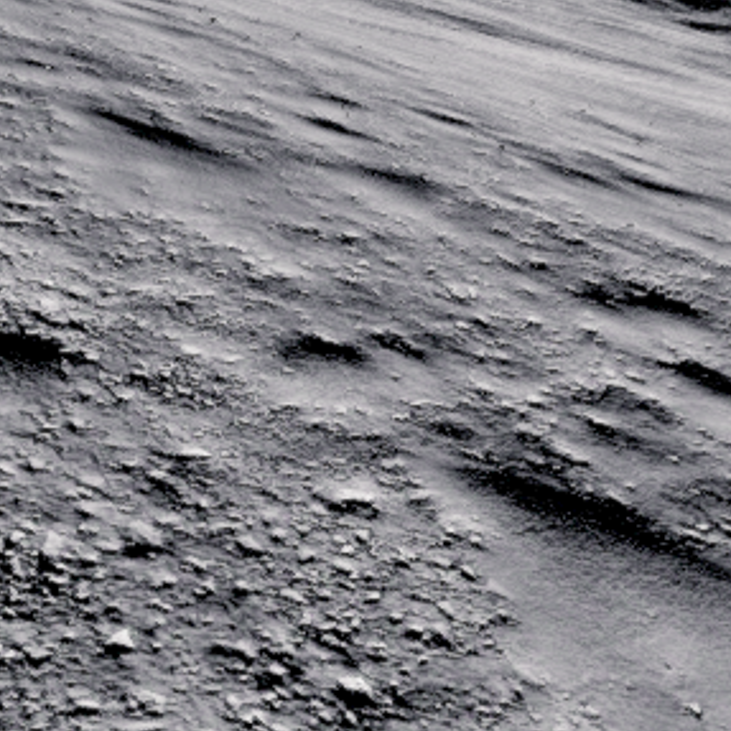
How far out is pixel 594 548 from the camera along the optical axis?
9.47 feet

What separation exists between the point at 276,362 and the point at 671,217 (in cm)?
537

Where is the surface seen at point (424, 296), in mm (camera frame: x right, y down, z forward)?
(324, -326, 4612)

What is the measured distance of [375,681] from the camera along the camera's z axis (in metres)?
2.10

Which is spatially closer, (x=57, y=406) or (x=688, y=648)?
(x=688, y=648)

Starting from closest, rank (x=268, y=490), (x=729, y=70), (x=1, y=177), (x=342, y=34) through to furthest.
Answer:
(x=268, y=490), (x=1, y=177), (x=342, y=34), (x=729, y=70)

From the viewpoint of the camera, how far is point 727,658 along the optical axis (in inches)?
98.8

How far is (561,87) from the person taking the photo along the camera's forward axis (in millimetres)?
14687

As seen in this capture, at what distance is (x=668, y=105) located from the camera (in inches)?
681

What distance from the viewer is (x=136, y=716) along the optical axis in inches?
72.3

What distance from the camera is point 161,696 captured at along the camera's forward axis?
74.9 inches

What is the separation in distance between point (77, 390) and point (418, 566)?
139 centimetres

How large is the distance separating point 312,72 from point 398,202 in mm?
3762

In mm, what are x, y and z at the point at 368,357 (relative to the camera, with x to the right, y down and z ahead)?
(15, -1, 3798)

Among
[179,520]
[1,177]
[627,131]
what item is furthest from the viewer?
[627,131]

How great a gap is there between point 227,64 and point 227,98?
1.32 m

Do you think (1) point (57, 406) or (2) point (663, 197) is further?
(2) point (663, 197)

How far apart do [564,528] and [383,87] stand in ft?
24.4

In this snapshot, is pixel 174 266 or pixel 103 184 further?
pixel 103 184

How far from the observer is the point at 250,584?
2323 millimetres

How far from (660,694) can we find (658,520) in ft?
3.20

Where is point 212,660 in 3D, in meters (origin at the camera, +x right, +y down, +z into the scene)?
(-0.40, 0.78, 2.04)

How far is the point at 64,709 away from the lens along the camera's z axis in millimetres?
1813
